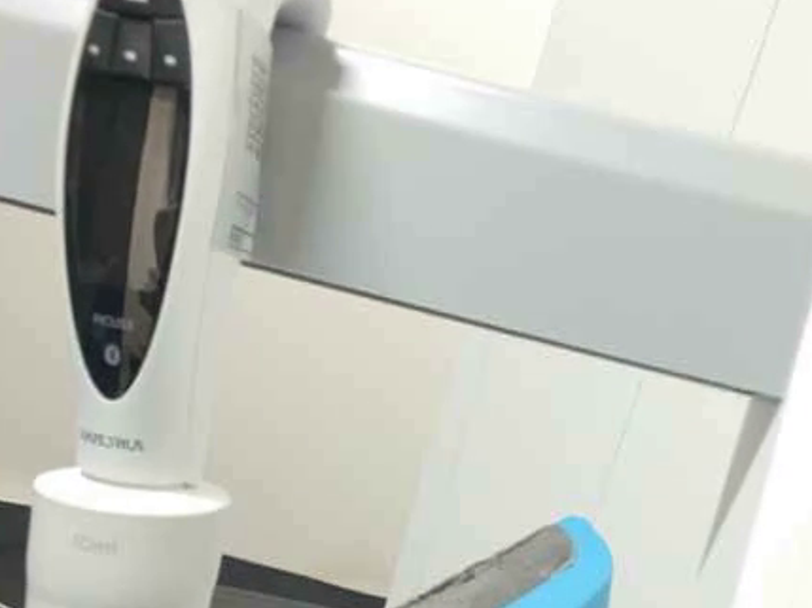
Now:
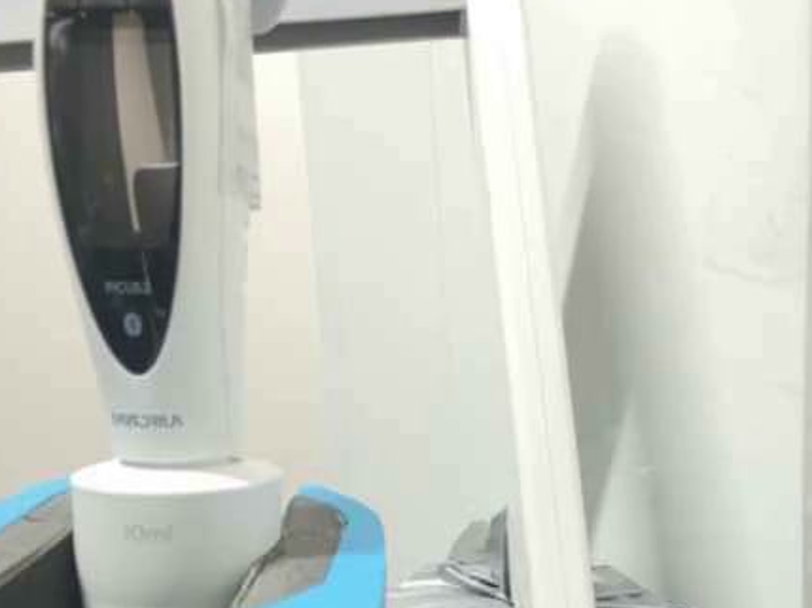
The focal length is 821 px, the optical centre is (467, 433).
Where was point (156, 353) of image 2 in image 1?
moved
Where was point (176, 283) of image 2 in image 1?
moved
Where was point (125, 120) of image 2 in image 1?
moved
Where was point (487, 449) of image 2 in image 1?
out of view
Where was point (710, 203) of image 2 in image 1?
out of view
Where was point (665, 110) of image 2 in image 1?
out of view
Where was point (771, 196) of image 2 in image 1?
out of view
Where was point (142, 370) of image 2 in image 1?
moved
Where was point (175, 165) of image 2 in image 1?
moved
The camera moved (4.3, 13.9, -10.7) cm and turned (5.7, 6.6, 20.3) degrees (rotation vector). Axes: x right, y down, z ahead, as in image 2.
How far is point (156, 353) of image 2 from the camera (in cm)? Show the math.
Same point in image 1: it moved, so can't triangulate
Depth by eye ≈ 10.8 cm
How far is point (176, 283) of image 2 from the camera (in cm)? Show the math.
Same point in image 1: it moved, so can't triangulate
Depth by eye ≈ 10.6 cm
